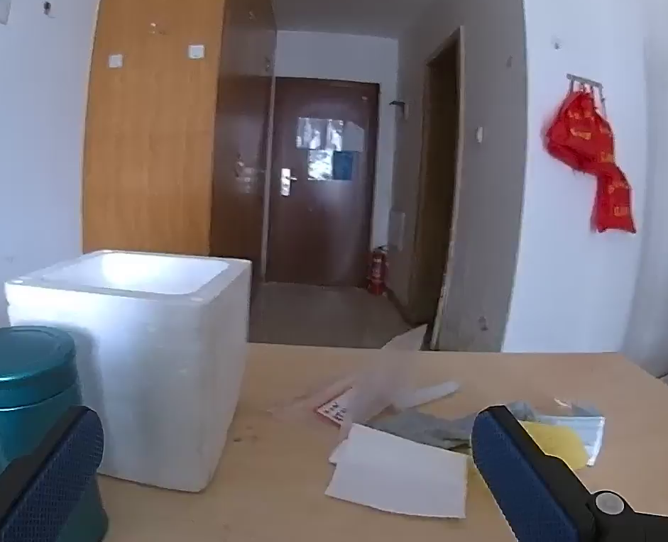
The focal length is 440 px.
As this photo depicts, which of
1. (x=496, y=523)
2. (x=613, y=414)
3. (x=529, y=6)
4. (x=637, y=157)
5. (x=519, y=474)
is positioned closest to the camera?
(x=519, y=474)

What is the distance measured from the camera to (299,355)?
0.619 metres

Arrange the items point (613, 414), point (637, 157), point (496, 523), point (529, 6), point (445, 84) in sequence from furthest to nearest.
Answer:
point (445, 84) > point (637, 157) > point (529, 6) > point (613, 414) > point (496, 523)

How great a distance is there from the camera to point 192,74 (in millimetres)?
1584

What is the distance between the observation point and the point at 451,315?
243.8 cm

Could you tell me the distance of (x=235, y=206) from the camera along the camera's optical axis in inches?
92.15

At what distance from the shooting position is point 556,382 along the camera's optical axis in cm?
57.5

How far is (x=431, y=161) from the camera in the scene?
120.49 inches

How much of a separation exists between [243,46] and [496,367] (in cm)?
211.9

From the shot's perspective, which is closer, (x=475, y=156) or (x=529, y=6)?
(x=529, y=6)

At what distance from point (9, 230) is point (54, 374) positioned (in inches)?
51.96

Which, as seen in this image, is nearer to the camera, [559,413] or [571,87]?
[559,413]

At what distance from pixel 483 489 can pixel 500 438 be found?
0.303 metres

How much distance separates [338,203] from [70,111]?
9.786 feet

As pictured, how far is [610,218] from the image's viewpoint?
5.292ft

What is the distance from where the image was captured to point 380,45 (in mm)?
3950

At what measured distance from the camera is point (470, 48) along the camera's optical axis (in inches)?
85.52

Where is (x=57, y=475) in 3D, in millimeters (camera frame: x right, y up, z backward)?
(-57, -44, -71)

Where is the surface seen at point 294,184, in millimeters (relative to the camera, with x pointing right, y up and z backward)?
(-375, 832, -4156)

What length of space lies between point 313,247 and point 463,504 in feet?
13.141

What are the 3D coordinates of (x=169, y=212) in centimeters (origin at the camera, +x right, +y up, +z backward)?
(-66.9, 24.3, -169.0)

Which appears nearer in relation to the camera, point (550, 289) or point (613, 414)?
point (613, 414)

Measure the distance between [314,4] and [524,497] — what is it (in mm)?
3873
